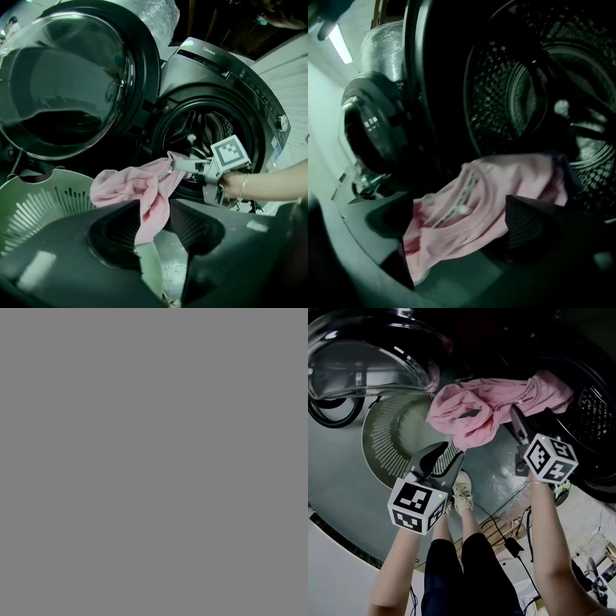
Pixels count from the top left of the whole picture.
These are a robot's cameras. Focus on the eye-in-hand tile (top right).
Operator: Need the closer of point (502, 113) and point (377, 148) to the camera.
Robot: point (377, 148)
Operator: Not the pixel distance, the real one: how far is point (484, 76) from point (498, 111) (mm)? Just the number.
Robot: 174
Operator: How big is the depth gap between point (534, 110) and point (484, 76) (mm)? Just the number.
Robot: 57
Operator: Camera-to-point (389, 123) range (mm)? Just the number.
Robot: 171
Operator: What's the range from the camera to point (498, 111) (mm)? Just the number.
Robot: 391
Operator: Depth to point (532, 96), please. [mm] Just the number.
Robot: 298
